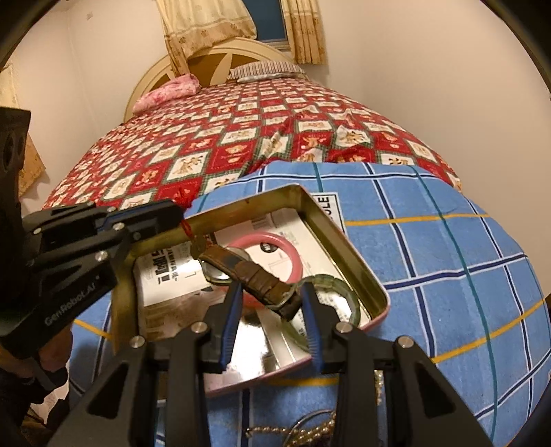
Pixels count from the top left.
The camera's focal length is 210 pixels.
### How far does the camera sit from the open tin at (344,241) in inches? Format: JSON
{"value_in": 6}

### I'd like the distance from the camera to the blue checked cloth at (448,258). [inches] Format: JSON
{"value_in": 6}

### Can you estimate how far the open tin at (344,241) is from the blue checked cloth at (448,258) in inches? Format: JSON
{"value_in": 5}

### I'm wondering how far the spot at (212,125) is from the spot at (420,203). [inches] Format: JSON
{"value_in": 23}

### Not the pixel distance, the real one: how far is the spot at (181,288) from the spot at (246,189) in inches? Format: JSON
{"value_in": 6}

